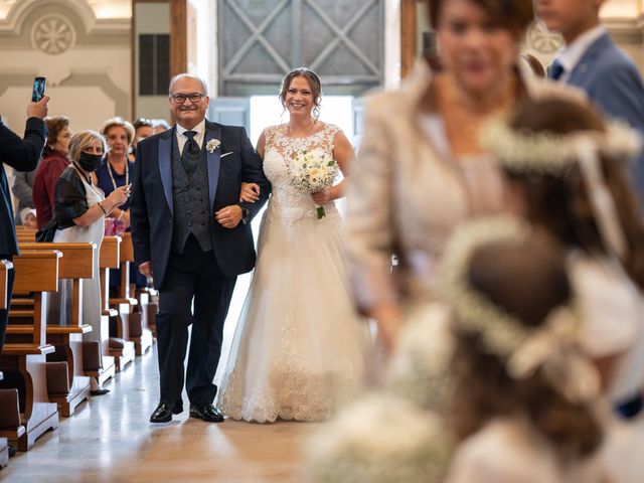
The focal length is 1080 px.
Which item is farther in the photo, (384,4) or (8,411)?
(384,4)

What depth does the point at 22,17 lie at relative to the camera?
1562 centimetres

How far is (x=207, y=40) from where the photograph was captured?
16.9m

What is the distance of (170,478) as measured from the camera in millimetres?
4863

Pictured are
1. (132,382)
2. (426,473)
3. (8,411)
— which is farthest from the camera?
(132,382)

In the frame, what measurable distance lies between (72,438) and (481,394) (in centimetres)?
439

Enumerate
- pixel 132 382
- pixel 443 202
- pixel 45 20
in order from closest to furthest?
pixel 443 202 → pixel 132 382 → pixel 45 20

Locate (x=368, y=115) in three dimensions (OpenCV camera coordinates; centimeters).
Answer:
(11, -29, 251)

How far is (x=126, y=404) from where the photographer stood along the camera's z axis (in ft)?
22.7

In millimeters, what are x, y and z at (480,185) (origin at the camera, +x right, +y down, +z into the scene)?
(350, -123, 2377)

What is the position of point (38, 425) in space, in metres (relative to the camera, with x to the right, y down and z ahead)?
(-1.52, 0.99, 5.80)

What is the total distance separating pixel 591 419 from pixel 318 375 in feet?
14.7

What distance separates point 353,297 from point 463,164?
398 mm

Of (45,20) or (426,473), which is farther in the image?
(45,20)

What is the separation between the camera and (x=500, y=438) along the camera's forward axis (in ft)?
6.00

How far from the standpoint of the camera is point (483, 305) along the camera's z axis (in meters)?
1.86

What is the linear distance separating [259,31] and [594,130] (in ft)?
51.7

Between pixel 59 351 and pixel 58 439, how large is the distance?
43.5 inches

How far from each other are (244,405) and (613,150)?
452 centimetres

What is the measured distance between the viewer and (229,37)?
17438mm

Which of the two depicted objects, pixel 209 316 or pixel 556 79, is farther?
pixel 209 316

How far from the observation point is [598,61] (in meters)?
2.98

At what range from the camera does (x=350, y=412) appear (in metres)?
2.07
